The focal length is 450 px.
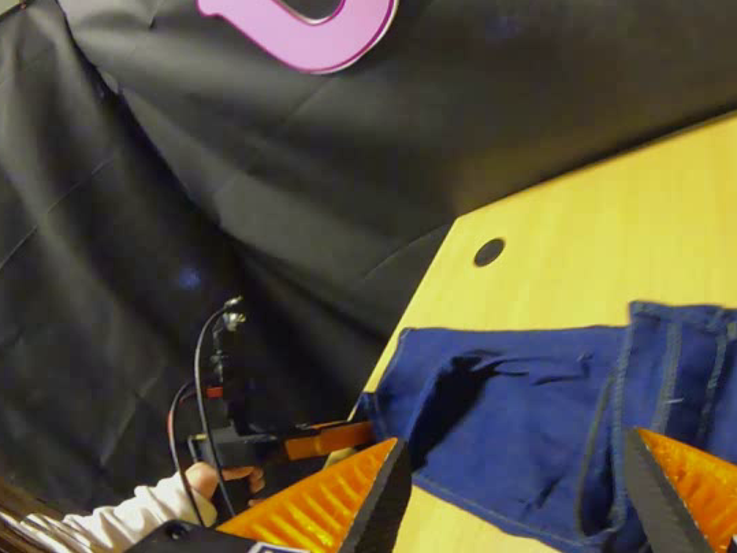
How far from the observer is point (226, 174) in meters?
0.817

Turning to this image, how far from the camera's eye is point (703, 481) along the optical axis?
8.3 cm

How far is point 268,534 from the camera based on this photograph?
0.310 ft

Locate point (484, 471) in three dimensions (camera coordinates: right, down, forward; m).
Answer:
(0.090, 0.197, 0.348)

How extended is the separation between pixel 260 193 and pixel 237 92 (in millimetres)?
238

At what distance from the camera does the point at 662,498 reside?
83mm

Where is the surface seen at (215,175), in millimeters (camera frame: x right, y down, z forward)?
(-320, -215, 832)

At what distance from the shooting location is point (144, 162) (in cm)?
86.7

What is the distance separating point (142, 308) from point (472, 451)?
81.0cm

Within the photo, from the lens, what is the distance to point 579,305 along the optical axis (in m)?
0.402

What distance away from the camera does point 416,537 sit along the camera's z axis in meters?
0.364

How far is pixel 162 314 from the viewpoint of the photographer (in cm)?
92.8

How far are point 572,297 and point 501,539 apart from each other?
0.919 ft

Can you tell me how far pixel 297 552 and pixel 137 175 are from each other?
98.3 cm

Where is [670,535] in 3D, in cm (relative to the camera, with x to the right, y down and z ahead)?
(6.6, 7.6, 7.2)

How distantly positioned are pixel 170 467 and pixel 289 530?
81.2 cm

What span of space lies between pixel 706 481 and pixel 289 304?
1031 mm

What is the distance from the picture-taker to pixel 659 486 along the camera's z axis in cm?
8.8
